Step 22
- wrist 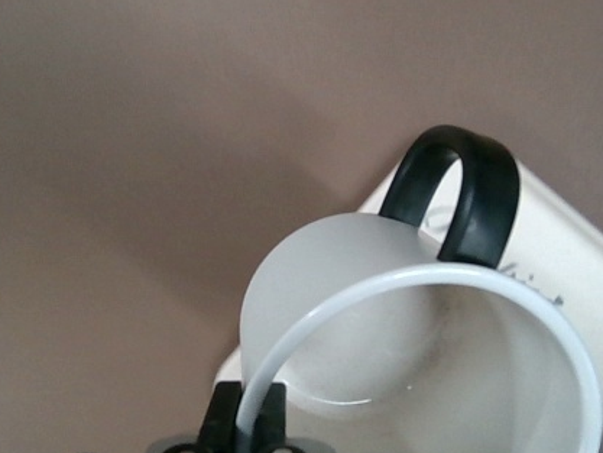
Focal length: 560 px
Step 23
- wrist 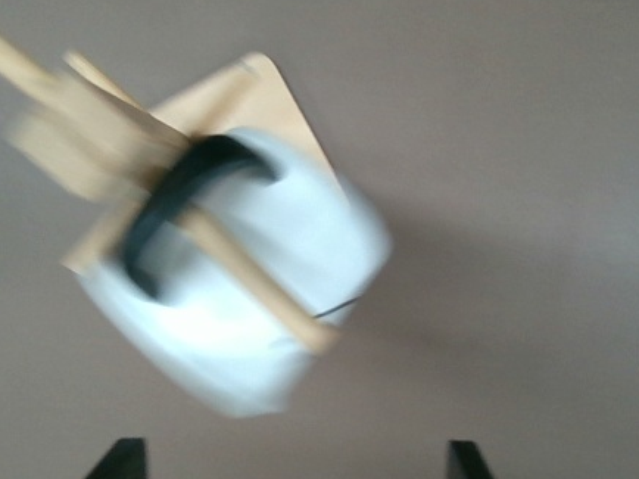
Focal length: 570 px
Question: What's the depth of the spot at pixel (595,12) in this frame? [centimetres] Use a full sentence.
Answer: The estimated depth of the spot at pixel (595,12) from the camera is 49.6 centimetres.

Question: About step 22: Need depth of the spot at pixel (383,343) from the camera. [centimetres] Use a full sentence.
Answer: In camera coordinates, the spot at pixel (383,343) has a depth of 20.5 centimetres.

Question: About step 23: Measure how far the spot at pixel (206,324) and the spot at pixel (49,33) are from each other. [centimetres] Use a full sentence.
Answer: The real-world distance between the spot at pixel (206,324) and the spot at pixel (49,33) is approximately 39.5 centimetres.

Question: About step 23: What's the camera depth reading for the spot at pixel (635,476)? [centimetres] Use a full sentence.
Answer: Relative to the camera, the spot at pixel (635,476) sits at a depth of 52.0 centimetres.

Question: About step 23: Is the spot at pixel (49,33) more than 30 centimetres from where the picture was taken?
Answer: Yes

